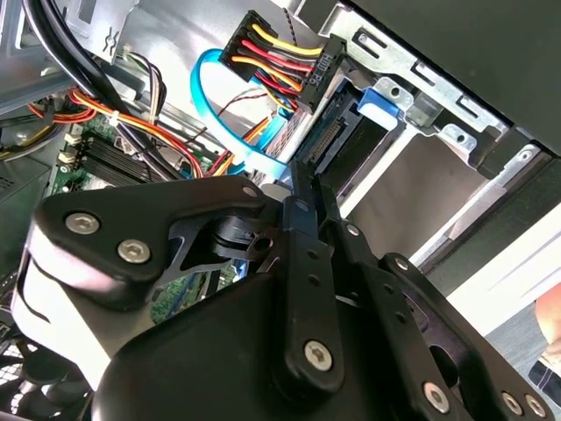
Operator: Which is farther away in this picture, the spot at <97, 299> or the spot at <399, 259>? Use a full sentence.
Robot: Seen from the camera, of the spot at <97, 299> and the spot at <399, 259> the further one is the spot at <399, 259>.
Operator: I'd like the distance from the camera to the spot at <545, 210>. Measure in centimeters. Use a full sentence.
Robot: The estimated depth of the spot at <545, 210> from the camera is 14.4 cm.
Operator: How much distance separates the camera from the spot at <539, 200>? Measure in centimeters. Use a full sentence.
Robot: The range from the camera to the spot at <539, 200> is 14.2 cm.
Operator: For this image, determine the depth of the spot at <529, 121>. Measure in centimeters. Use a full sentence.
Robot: The camera is separated from the spot at <529, 121> by 12.6 cm.
